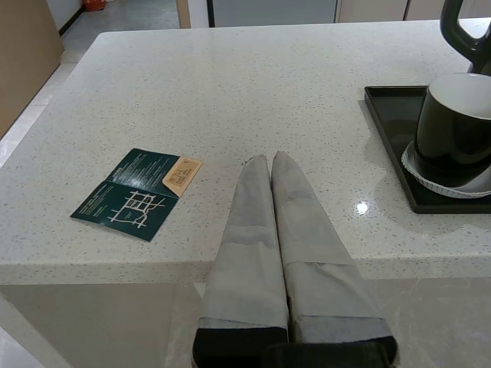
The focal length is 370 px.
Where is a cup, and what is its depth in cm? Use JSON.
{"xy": [459, 122], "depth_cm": 33.2}
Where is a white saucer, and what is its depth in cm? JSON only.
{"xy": [484, 185], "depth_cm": 38.5}
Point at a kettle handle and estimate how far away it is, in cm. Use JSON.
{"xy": [467, 44], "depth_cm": 42.2}
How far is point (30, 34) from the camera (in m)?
2.294
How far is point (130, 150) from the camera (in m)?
0.470
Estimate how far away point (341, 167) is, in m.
0.434
